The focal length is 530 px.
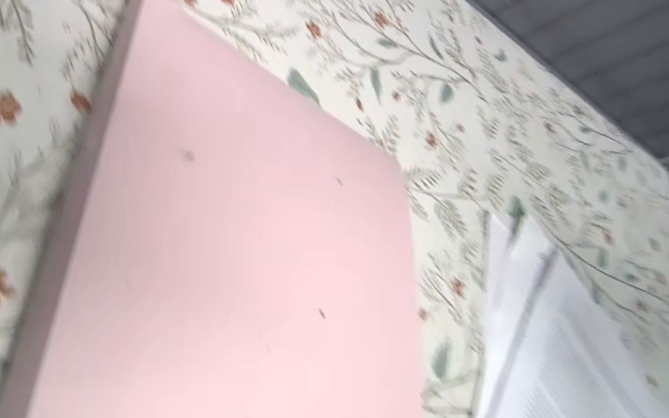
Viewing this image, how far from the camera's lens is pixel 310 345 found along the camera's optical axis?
0.312 m

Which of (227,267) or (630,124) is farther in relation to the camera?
(630,124)

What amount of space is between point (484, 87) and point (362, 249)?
27.8 centimetres

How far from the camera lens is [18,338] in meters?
0.208

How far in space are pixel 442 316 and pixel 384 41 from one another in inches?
8.40

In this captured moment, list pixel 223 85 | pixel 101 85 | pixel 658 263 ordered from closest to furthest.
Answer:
pixel 101 85
pixel 223 85
pixel 658 263

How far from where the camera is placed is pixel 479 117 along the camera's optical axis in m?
0.538

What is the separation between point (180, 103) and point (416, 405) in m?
0.231

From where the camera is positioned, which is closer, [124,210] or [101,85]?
[124,210]

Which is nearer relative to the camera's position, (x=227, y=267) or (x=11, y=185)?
(x=11, y=185)

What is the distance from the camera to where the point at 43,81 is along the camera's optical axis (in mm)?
239

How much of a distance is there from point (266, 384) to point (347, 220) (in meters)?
0.116

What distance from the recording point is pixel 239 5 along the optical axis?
352 millimetres

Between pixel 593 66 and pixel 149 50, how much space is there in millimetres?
633

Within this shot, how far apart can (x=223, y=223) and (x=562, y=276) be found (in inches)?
14.73

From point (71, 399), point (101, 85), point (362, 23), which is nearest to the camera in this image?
point (71, 399)

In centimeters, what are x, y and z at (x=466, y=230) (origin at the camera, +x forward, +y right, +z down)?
(47.2, 10.1, 1.4)

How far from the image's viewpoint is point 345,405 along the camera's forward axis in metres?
0.321

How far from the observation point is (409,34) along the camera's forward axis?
49.5 centimetres

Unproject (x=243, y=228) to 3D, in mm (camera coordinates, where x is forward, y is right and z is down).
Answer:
(296, -53, 10)

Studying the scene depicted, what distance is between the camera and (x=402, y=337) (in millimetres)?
369

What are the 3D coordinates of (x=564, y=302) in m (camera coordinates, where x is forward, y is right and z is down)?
(0.542, 0.195, 0.074)

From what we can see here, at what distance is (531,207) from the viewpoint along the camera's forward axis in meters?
0.558
